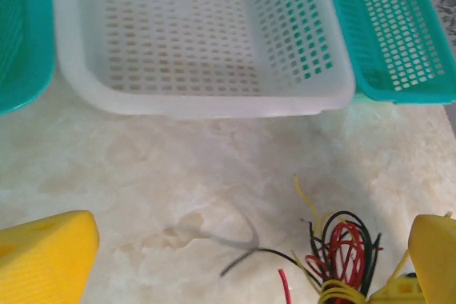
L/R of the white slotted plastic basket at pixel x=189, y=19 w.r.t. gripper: Left.
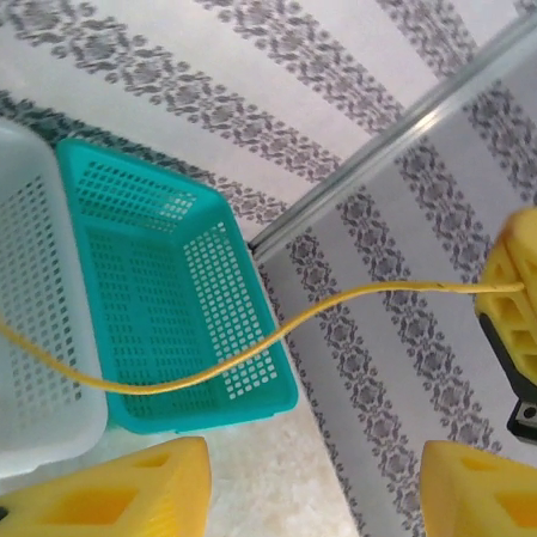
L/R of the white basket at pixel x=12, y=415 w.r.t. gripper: Left.
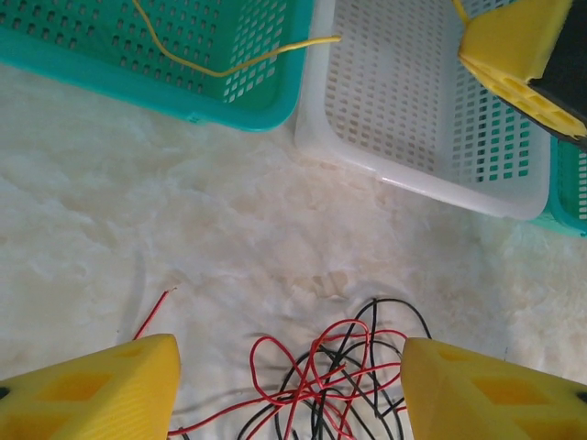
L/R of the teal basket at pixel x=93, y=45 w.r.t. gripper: Left.
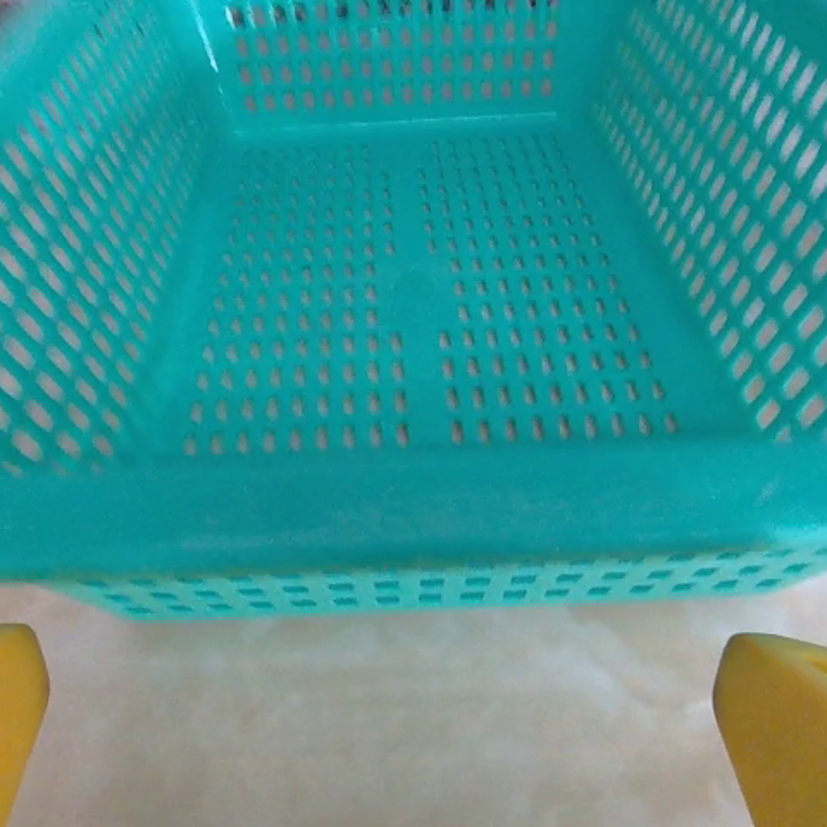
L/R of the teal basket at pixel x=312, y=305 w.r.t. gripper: Left.
